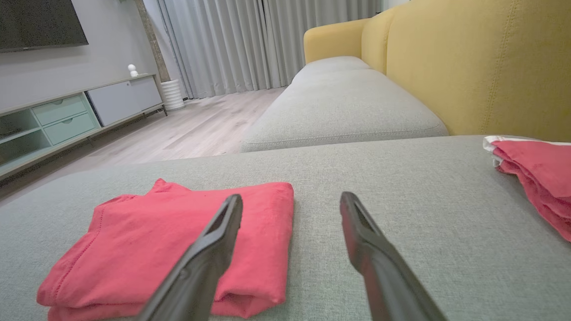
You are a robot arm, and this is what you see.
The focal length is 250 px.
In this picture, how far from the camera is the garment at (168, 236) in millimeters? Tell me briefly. Seen from the camera, the garment at (168, 236) lies at a depth of 218 mm.
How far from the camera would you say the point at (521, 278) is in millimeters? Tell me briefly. From where the picture was taken, the point at (521, 278) is about 170 mm away.
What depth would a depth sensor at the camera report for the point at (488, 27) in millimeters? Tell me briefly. The estimated depth of the point at (488, 27) from the camera is 490 mm.
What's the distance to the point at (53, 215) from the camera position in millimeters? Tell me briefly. The z-distance from the camera to the point at (53, 215) is 365 mm.
